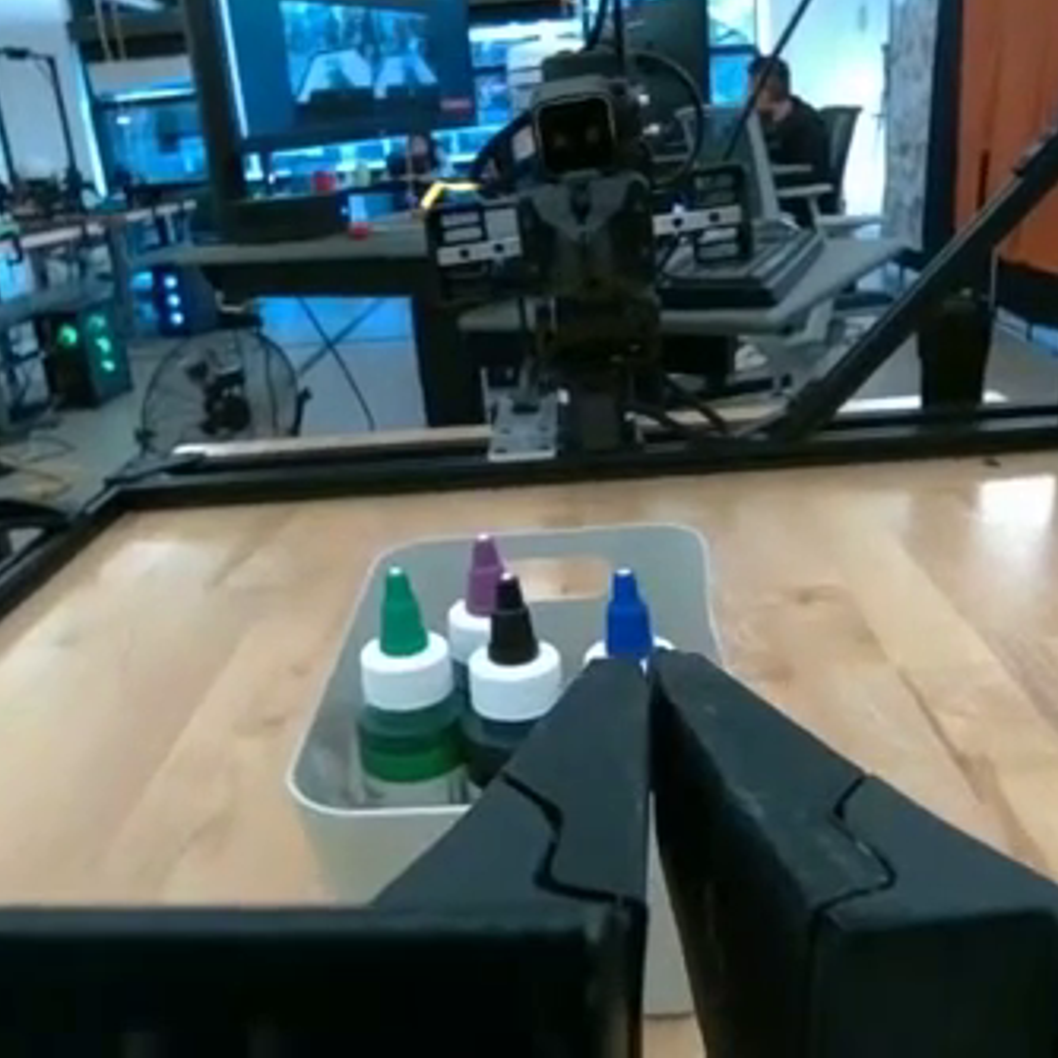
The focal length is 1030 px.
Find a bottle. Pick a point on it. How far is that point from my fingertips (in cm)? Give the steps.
Where the fingertips would meet: at (635, 679), depth: about 11.0 cm
Bottle: at (410, 723), depth: about 31.0 cm
Ahead = object depth - fingertip depth = 31.0 - 11.0 = 20.0 cm
Right of the fingertips: about -4.9 cm
Down from the fingertips: about 4.8 cm
Straight-line distance = sqrt(ahead^2 + right^2 + down^2) = sqrt(20.0^2 + (-4.9)^2 + 4.8^2) = 21.1 cm
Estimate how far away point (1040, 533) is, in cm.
61.0
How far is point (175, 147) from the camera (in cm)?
515.9
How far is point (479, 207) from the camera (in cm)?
59.4
